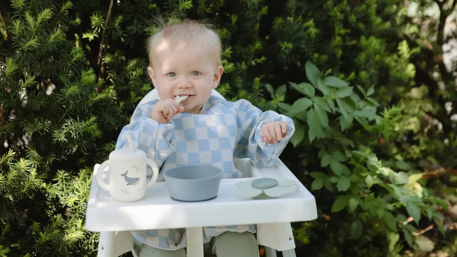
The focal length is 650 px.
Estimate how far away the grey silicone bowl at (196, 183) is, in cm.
152.8
